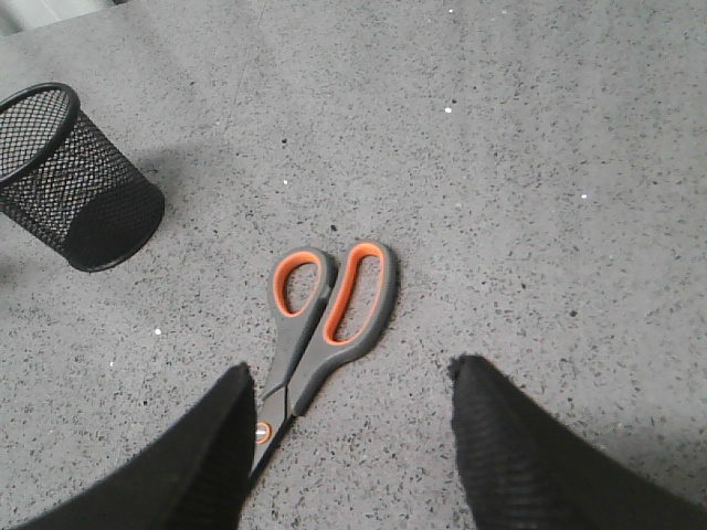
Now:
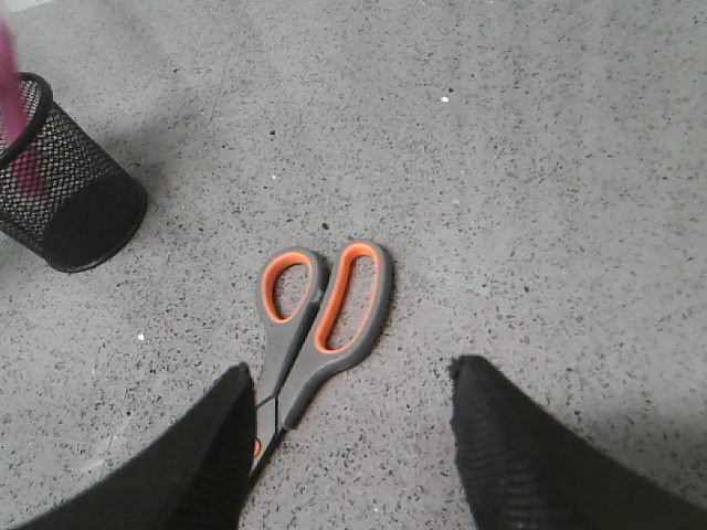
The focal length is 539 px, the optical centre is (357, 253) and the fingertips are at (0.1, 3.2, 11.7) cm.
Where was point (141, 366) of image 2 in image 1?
[158, 358]
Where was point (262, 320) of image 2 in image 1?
[273, 315]
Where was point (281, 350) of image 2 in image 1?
[291, 342]
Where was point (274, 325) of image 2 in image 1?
[285, 319]
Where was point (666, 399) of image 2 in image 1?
[654, 386]
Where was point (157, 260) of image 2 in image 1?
[173, 259]
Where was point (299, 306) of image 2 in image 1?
[308, 302]
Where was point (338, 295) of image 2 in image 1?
[345, 292]
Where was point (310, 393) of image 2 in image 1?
[318, 383]
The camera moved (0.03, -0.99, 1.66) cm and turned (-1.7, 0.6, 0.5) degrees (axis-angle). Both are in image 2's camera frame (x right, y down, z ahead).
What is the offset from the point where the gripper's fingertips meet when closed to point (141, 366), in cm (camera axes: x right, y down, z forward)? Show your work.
Match in image 1: (158, 358)
Lens distortion: small
Corrected for the turn = (158, 358) rotated by (1.7, -0.6, -0.5) degrees = (154, 344)
Shift in y = 344 - 366 = -22 px
Pixels from centre = 344 - 253 = 91 px
Depth = (focal length * move down - pixels from centre * move ahead) / shift = (539 * (-0.99) - 91 * 1.66) / (-22) = (-533.61 - 151.06) / (-22) = -684.67 / (-22) = 31.1 cm
Right of the camera ~ -12.3 cm
Down from the camera ~ 6.4 cm
From the fingertips = (right, down, depth) - fingertips = (-12.3, 6.4, 31.1) - (0.1, 3.2, 11.7) = (-12.4, 3.2, 19.4) cm
Is that point where the fingertips would close? no
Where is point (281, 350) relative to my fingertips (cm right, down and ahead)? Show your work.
Match in image 1: (291, 342)
Lens distortion: small
Corrected for the turn = (291, 342) rotated by (1.7, -0.6, -0.5) degrees = (286, 326)
Shift in y = 326 - 350 = -24 px
Pixels from centre = 326 - 253 = 73 px
Depth = (focal length * move down - pixels from centre * move ahead) / shift = (539 * (-0.99) - 73 * 1.66) / (-24) = (-533.61 - 121.18) / (-24) = -654.79 / (-24) = 27.3 cm
Right of the camera = (x - centre x) * depth / focal length = (281 - 357) * 27.3 / 539 = -3.8 cm
Down from the camera = (y - centre y) * depth / focal length = (350 - 253) * 27.3 / 539 = 4.9 cm
From the fingertips = (right, down, depth) - fingertips = (-3.8, 4.9, 27.3) - (0.1, 3.2, 11.7) = (-3.9, 1.7, 15.6) cm
Is that point where the fingertips would close? no
